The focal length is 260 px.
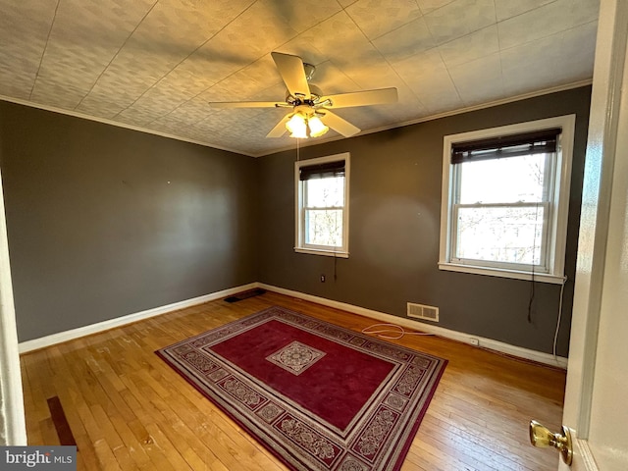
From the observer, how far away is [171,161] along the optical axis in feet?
11.5

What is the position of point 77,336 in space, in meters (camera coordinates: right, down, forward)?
(-2.61, 1.11, 2.81)

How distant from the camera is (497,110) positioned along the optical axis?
2.45 metres

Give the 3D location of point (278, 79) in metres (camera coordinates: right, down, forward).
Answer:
(-0.29, -1.25, 2.05)

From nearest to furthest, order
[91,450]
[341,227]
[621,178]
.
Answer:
[621,178]
[91,450]
[341,227]

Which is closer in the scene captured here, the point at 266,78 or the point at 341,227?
the point at 266,78

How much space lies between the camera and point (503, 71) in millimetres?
1923

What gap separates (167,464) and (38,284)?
7.96ft

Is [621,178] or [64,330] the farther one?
[64,330]

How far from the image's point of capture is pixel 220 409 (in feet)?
5.95

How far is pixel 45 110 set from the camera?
2557mm

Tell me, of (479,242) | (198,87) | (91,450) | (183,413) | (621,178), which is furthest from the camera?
(479,242)

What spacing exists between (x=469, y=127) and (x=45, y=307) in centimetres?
473

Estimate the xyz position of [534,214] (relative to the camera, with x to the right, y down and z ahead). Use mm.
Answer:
(2046, -196, 2375)

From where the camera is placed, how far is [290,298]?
415cm

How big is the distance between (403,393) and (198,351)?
1.92 meters

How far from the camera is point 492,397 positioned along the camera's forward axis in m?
1.92

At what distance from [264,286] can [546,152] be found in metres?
4.16

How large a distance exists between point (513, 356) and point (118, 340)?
13.3ft

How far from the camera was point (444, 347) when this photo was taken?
2.63m

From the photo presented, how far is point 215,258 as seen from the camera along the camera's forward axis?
13.5 feet

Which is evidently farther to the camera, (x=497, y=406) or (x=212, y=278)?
(x=212, y=278)

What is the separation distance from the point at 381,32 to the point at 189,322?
3.48 metres
